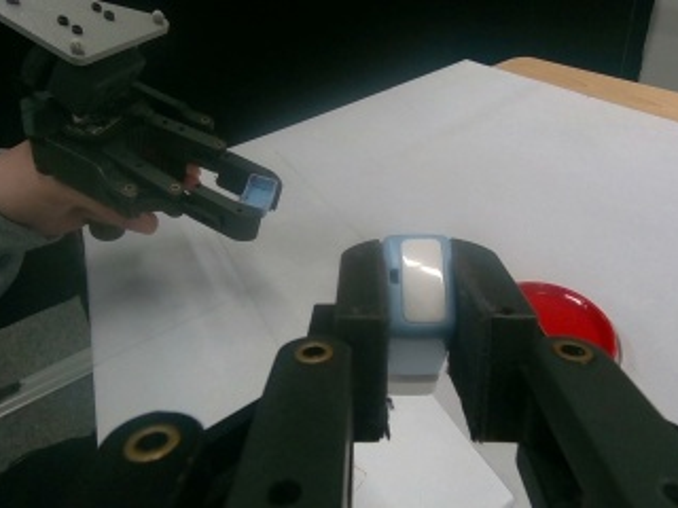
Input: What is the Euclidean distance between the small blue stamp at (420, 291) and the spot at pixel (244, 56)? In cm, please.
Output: About 77.5 centimeters, straight-line.
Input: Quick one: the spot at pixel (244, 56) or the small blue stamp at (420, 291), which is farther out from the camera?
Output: The spot at pixel (244, 56) sits farther back.
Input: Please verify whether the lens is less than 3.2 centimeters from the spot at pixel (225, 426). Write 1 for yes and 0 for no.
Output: 0
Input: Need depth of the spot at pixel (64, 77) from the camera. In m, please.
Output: I'd estimate 0.229 meters.
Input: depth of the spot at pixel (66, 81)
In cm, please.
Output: The depth is 23.1 centimeters.
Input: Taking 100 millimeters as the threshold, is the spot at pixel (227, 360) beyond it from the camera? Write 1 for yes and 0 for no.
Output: 1
